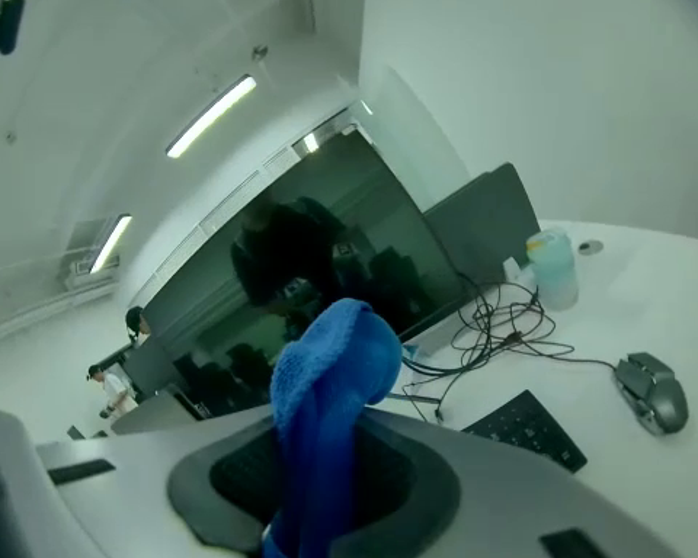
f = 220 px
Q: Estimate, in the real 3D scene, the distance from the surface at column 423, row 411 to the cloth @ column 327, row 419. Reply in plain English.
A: I'd say 34.3 cm.
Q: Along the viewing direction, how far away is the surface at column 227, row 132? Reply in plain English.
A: The camera is 235.7 cm from the surface at column 227, row 132.
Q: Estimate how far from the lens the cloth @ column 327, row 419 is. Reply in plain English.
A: Maybe 7.8 cm.
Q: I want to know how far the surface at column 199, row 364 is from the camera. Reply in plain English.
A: The surface at column 199, row 364 sits about 39.0 cm away.
